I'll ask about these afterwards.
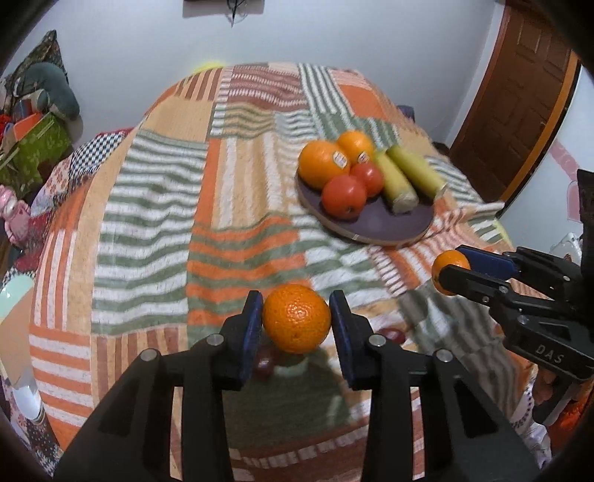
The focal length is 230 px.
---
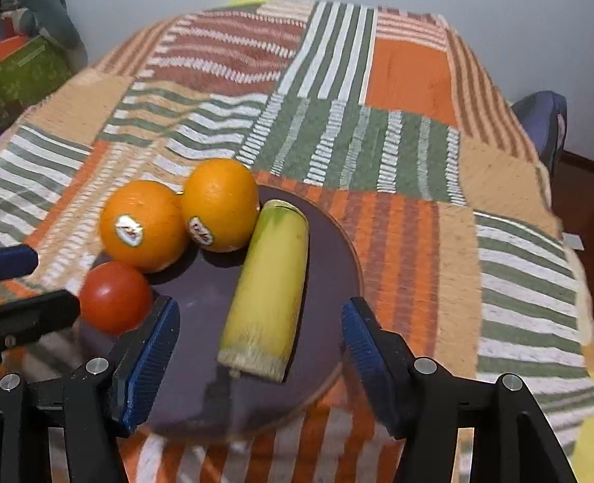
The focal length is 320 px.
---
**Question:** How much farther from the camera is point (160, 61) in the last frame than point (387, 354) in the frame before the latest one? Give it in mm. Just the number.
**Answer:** 284

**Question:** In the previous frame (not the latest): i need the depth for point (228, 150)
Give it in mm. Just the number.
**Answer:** 330

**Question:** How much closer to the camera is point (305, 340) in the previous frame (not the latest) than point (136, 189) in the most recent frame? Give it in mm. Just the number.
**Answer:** 91

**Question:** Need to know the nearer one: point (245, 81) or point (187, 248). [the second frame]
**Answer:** point (187, 248)

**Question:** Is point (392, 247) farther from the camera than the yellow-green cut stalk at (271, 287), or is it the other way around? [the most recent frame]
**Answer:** point (392, 247)

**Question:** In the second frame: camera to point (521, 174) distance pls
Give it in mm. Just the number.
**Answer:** 299

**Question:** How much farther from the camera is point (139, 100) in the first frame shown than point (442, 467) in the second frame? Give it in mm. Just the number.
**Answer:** 825

